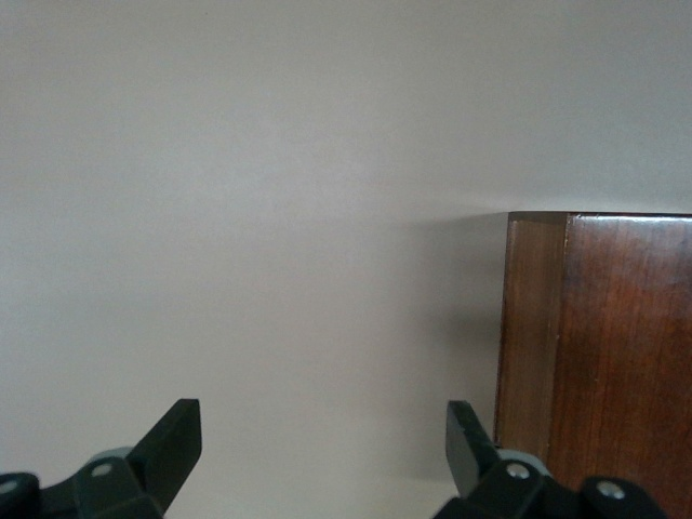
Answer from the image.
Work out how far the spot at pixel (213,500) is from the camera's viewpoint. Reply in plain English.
Maybe 685 millimeters.
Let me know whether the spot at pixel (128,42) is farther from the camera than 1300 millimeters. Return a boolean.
False
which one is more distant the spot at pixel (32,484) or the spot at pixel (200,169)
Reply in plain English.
The spot at pixel (200,169), it's more distant.
